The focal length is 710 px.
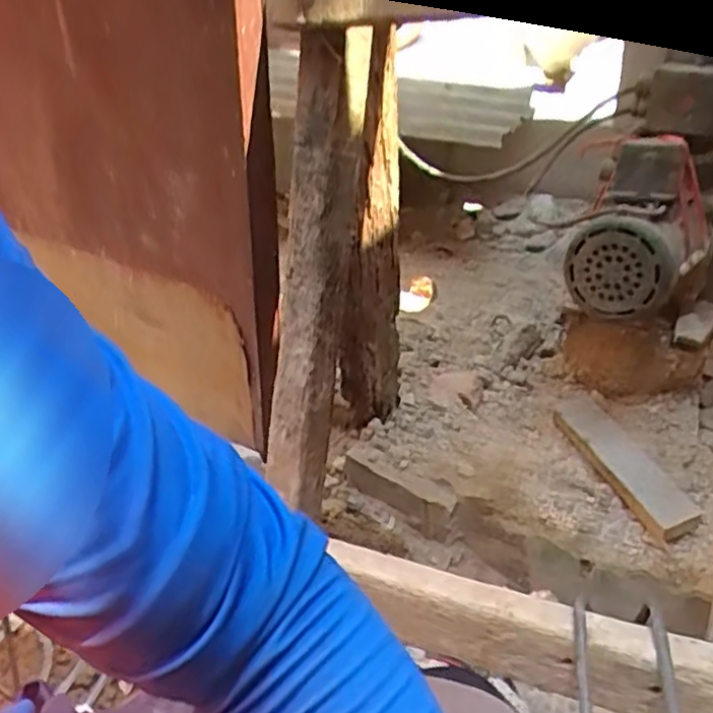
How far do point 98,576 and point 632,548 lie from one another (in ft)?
2.385

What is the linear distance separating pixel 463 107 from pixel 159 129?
2.442 ft

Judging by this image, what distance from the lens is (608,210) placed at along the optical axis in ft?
2.769

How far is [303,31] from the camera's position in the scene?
0.554m

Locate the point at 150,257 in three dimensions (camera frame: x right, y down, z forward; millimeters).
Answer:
(-229, -110, 794)

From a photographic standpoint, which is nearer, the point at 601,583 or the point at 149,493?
the point at 149,493

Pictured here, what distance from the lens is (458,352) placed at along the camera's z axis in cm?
107.2

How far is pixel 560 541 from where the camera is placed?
835 mm

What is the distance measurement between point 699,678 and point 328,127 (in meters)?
0.483

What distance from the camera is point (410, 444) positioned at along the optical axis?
93.4cm

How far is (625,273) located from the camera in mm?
816

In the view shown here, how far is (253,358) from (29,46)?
42.3cm

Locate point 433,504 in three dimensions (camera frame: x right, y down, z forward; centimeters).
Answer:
(9.5, 18.3, 88.6)

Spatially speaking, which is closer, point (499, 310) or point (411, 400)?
point (411, 400)

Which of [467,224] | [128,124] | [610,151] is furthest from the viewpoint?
[467,224]

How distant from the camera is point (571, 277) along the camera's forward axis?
0.828 metres

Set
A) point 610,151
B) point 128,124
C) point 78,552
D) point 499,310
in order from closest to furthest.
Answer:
point 78,552 < point 128,124 < point 610,151 < point 499,310

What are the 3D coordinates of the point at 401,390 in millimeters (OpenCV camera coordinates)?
(64, 48, 1014)

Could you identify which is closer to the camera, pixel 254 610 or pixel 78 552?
pixel 78 552

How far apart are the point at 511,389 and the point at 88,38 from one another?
0.687 meters

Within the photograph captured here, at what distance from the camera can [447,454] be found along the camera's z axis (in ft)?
2.992

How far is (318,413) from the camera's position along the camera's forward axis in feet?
2.105

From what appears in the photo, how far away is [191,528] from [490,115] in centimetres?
114.8
